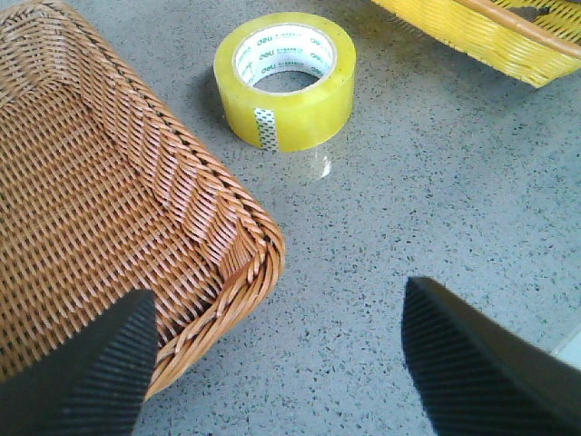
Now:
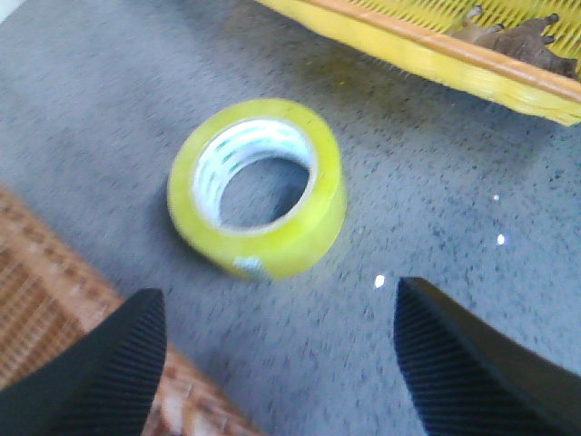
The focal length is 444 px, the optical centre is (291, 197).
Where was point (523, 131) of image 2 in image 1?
[502, 92]
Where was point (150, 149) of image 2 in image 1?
[200, 45]
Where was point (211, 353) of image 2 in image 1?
hidden
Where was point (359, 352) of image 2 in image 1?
[331, 211]
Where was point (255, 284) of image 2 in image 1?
[262, 151]
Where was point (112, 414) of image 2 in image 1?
on the gripper
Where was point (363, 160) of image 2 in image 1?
[372, 87]
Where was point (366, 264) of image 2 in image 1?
[354, 156]
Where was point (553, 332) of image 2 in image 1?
[486, 224]
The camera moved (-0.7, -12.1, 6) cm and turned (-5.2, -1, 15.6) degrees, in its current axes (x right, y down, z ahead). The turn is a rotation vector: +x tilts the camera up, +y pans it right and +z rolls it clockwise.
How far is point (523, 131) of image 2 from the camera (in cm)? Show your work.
Match in image 1: (502, 92)
Lens distortion: small
Corrected for the turn = (502, 92) rotated by (5.2, 1, -15.6) degrees = (475, -9)
Parallax in y = -9 - 131 = -140 px
Pixels from centre = -9 - 197 = -206 px
Depth = (focal length * move down - pixels from centre * move ahead) / parallax = (444 * (-12.1) - (-206) * 6) / (-140) = (-5372.4 - (-1236)) / (-140) = -4136.4 / (-140) = 29.5 cm
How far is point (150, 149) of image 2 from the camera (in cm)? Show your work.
Match in image 1: (200, 45)
Lens distortion: small
Corrected for the turn = (200, 45) rotated by (5.2, 1, -15.6) degrees = (161, 30)
Parallax in y = 30 - 149 = -119 px
Pixels from centre = 30 - 197 = -167 px
Depth = (focal length * move down - pixels from centre * move ahead) / parallax = (444 * (-12.1) - (-167) * 6) / (-119) = (-5372.4 - (-1002)) / (-119) = -4370.4 / (-119) = 36.7 cm
